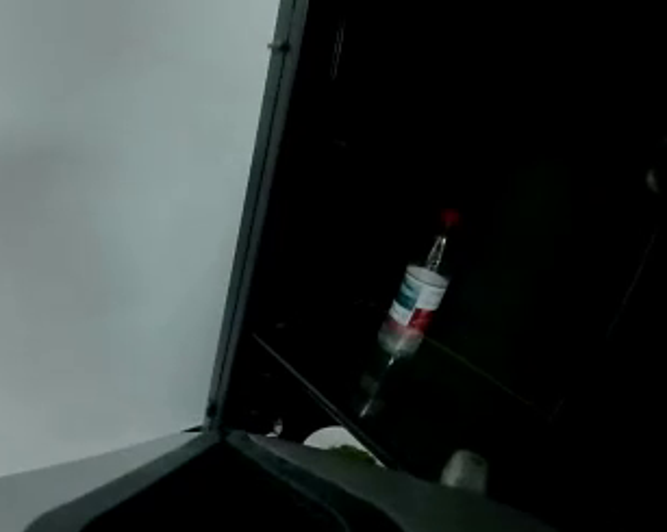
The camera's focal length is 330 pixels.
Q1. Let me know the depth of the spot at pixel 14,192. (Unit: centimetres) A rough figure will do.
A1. Close to 31cm.

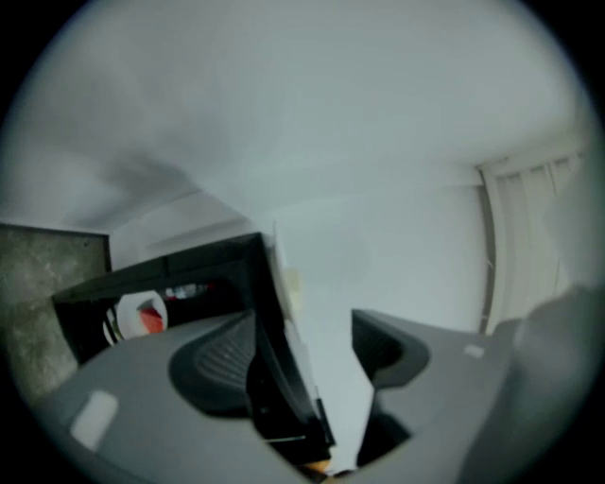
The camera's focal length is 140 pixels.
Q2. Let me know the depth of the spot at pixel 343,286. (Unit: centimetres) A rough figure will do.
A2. Close to 56cm.

